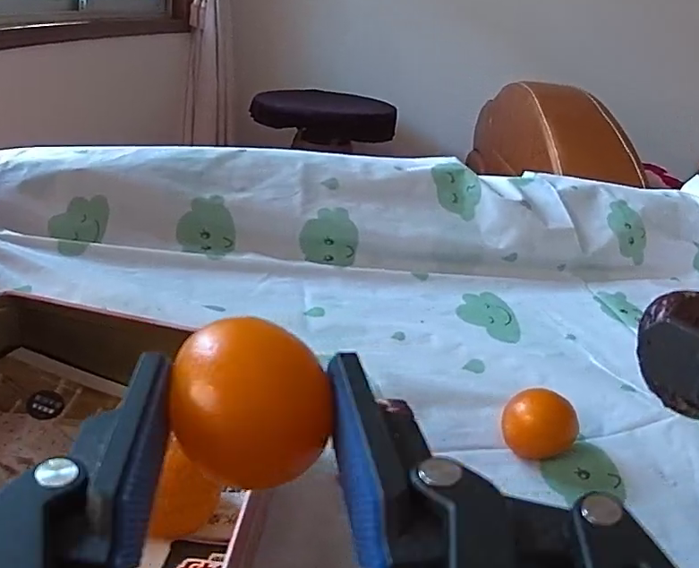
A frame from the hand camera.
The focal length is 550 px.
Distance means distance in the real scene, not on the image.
the spot at (616, 286) to the spot at (179, 494) straight line: 39.7cm.
camera range to the spot at (642, 475): 23.8cm.
deeper of the spot at (221, 102) and the spot at (130, 206): The spot at (221, 102).
distance from camera to the spot at (616, 286): 43.4cm.
true distance the spot at (221, 102) to the spot at (130, 206): 204.3cm.
